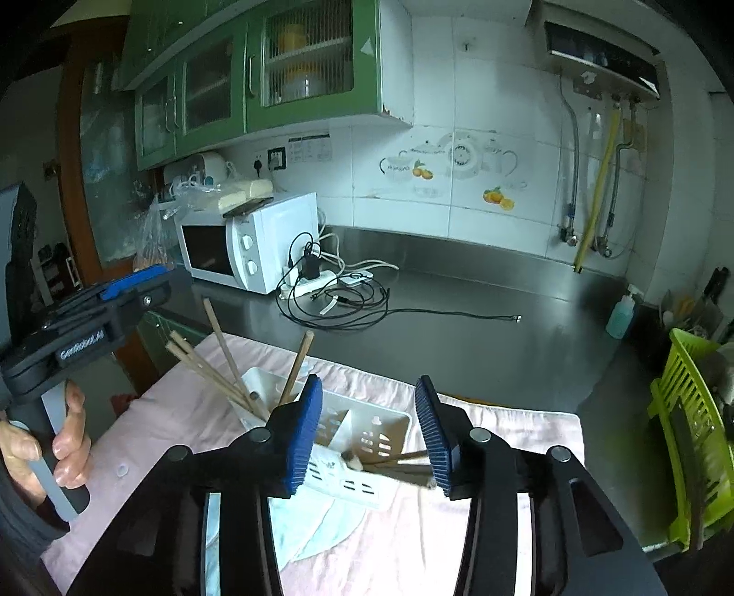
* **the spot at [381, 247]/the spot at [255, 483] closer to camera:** The spot at [255, 483]
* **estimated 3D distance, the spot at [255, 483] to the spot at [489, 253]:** 89.2 cm
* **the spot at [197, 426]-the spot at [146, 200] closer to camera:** The spot at [197, 426]
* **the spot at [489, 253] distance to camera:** 81.4 cm
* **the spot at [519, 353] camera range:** 56.3 cm
